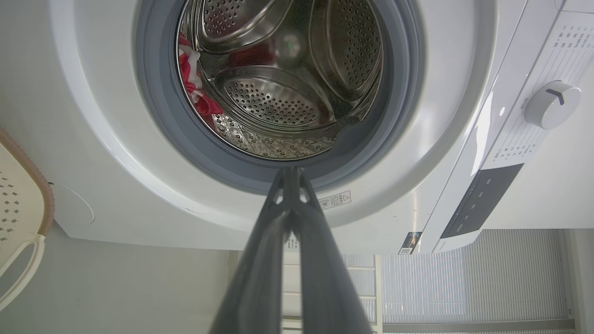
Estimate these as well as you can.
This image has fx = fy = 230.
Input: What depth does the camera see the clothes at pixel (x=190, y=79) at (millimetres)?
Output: 450 mm
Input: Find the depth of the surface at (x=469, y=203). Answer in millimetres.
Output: 363 mm
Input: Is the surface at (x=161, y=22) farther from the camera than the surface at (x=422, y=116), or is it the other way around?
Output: the surface at (x=422, y=116)
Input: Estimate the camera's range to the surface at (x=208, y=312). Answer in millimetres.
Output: 1211 mm
